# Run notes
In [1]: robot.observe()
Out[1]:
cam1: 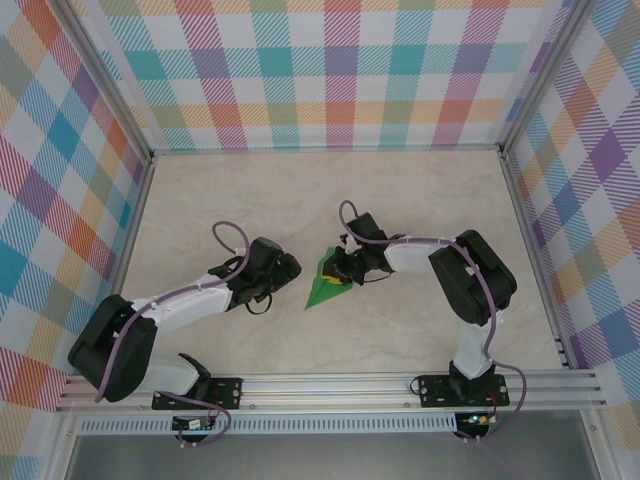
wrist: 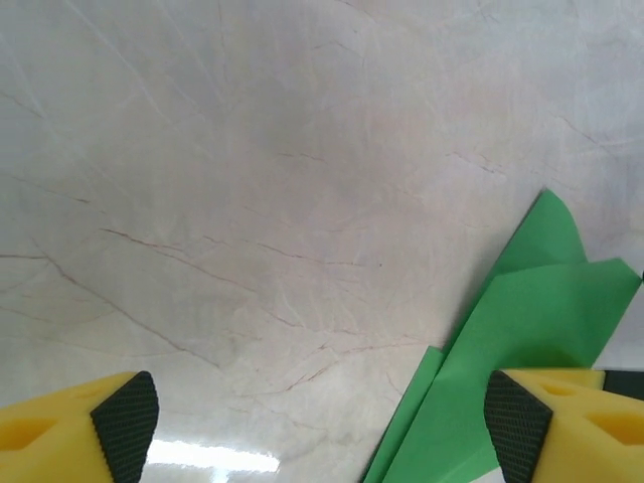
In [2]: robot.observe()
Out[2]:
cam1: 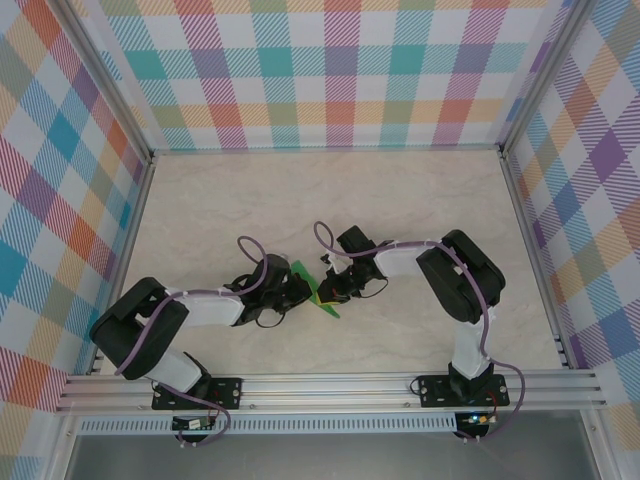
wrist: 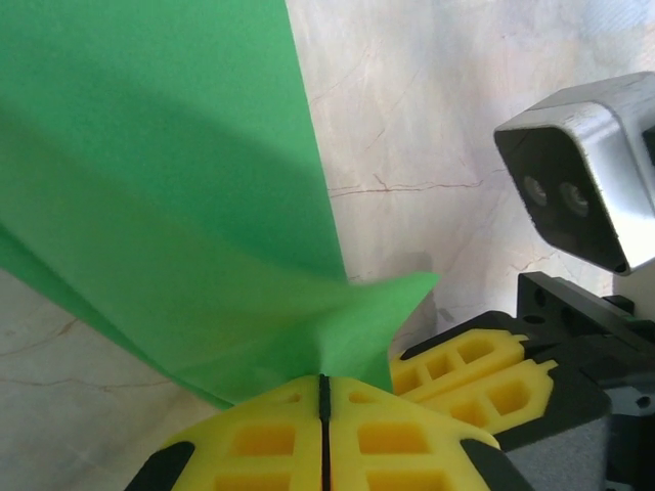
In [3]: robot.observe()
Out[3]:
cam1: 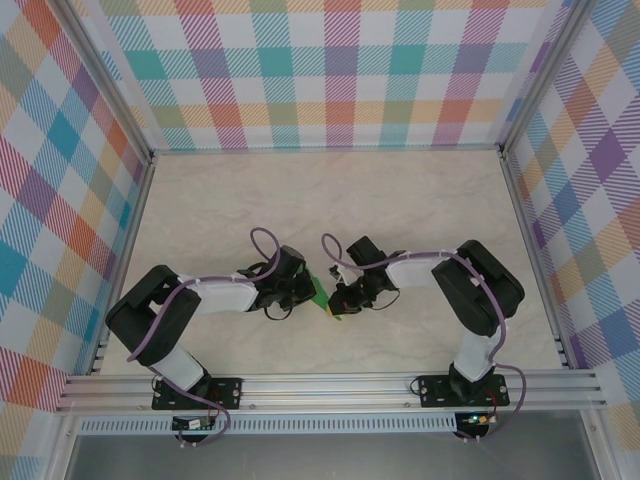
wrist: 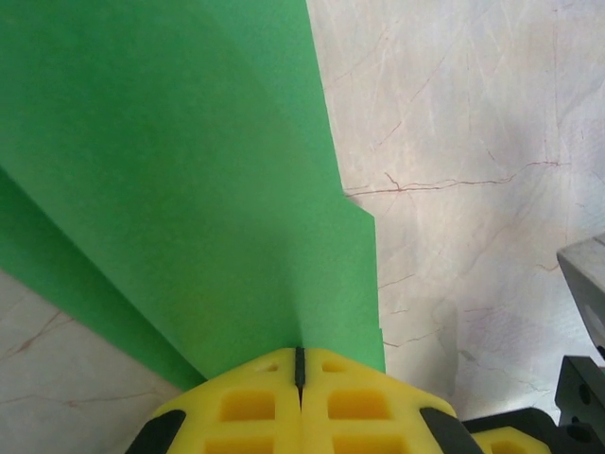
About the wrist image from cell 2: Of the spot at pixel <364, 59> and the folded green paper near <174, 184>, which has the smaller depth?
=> the folded green paper near <174, 184>
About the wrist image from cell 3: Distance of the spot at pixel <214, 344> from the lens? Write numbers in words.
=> eight centimetres
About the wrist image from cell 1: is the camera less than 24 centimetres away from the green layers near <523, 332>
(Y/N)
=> Y
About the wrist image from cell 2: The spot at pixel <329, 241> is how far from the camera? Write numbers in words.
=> eleven centimetres
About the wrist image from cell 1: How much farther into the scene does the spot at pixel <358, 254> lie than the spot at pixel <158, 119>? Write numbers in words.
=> four centimetres
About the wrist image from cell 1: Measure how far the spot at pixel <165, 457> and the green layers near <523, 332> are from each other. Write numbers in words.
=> sixteen centimetres
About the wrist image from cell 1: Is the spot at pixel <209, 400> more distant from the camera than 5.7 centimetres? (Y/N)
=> Y
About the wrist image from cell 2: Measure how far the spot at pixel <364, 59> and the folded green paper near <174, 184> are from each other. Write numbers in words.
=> six centimetres
